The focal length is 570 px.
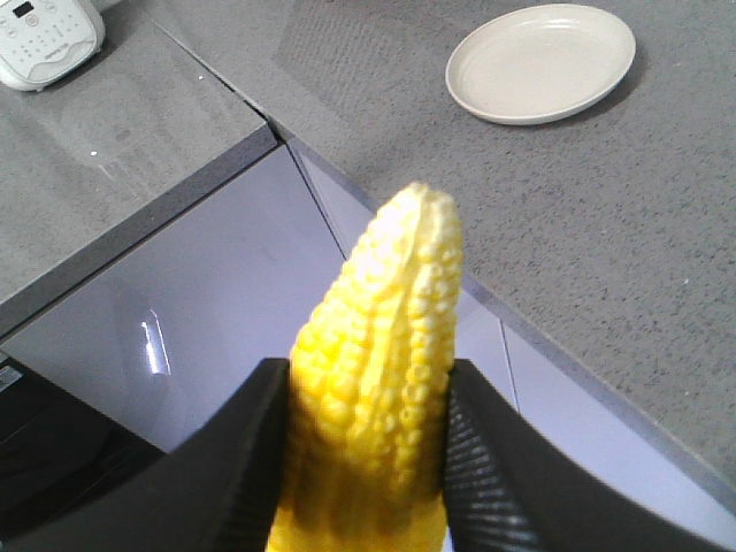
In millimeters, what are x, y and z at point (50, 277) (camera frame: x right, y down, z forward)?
(-389, 23, 689)

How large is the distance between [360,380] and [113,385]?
857 millimetres

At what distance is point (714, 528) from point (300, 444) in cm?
42.9

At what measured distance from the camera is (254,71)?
81.8 cm

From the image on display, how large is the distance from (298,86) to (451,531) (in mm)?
734

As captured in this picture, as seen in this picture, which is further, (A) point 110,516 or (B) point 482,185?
(B) point 482,185

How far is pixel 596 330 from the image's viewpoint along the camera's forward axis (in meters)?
0.43

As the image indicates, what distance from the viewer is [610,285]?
453 millimetres

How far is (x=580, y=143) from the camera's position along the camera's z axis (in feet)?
1.85

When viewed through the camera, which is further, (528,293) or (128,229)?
(128,229)

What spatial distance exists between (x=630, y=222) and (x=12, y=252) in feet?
2.33

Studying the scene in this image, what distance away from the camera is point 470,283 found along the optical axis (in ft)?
1.65

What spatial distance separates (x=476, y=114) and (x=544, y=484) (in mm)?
583

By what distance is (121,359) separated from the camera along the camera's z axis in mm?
804

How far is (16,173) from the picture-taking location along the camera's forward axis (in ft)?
2.69

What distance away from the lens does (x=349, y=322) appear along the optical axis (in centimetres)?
10.3

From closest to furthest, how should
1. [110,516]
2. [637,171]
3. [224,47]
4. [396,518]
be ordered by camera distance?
1. [110,516]
2. [396,518]
3. [637,171]
4. [224,47]

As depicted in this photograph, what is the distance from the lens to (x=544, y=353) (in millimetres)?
465

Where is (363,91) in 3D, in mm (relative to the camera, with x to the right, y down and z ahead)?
(-12, -212, 723)

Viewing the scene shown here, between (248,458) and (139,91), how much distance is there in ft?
2.97

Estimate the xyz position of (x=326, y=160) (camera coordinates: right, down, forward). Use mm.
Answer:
(-55, -113, 658)

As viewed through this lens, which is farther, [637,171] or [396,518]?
[637,171]

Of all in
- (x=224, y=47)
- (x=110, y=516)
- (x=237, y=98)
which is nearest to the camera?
(x=110, y=516)
